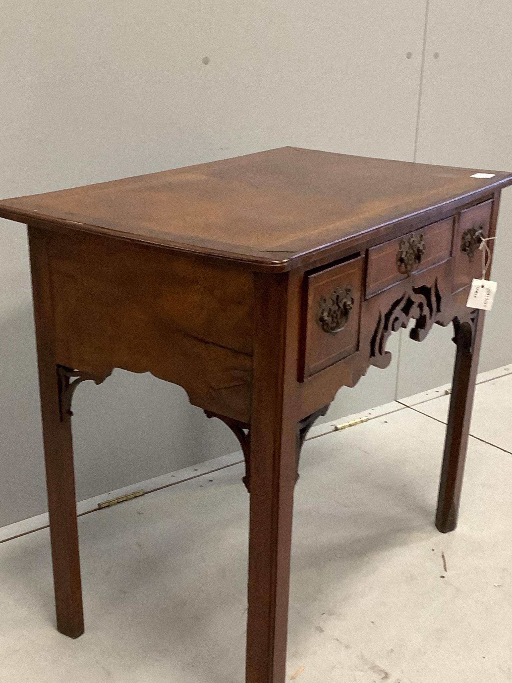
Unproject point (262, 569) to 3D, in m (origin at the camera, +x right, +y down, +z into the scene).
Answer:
(0.01, 0.34, 1.29)

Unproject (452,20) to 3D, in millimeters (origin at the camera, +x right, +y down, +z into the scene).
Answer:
(528, -862, 2338)

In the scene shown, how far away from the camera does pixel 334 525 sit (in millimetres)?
1960

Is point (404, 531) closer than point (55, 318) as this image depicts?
No

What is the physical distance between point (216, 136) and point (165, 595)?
1.01 metres

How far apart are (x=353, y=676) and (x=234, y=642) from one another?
8.9 inches

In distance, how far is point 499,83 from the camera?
2518 millimetres

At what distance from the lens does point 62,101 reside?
1.74 m

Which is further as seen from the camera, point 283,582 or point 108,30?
point 108,30

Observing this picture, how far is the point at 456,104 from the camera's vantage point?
7.97ft

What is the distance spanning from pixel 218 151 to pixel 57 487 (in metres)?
0.88

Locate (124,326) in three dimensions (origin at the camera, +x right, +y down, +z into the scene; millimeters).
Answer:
(-198, -23, 1310)

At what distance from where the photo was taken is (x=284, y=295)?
112 cm

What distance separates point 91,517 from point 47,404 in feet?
1.88

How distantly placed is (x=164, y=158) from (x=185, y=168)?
246 millimetres

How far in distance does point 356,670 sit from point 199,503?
2.06ft

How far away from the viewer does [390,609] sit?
1683 millimetres

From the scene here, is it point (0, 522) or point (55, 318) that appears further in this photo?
point (0, 522)

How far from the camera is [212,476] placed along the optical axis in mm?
2149

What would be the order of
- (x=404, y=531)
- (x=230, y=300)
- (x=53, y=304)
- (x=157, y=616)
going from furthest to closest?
(x=404, y=531) > (x=157, y=616) > (x=53, y=304) > (x=230, y=300)

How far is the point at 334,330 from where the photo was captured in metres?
1.25

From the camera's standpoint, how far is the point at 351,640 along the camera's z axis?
160 cm

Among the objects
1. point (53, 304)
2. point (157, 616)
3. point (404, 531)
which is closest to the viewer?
point (53, 304)
